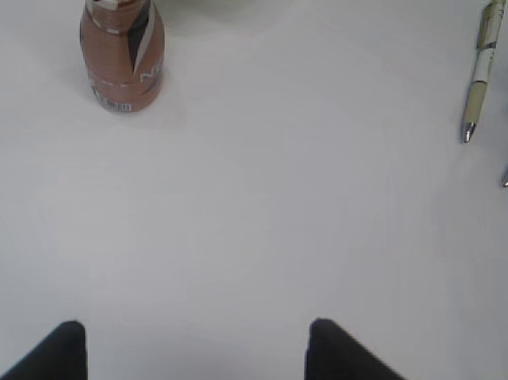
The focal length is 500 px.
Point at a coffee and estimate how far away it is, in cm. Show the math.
Location: (122, 50)
Edge pixels: (83, 56), (164, 56)
Size in the image = 164 − 83 = 81 px
True size ≈ 5.4 cm
Depth = focal length × true size / size in the image = 500 × 5.4 / 81 = 33.3 cm
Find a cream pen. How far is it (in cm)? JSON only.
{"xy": [477, 76], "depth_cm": 43.0}
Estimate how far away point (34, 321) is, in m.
0.361
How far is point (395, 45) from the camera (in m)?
0.432
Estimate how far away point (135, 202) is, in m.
0.386
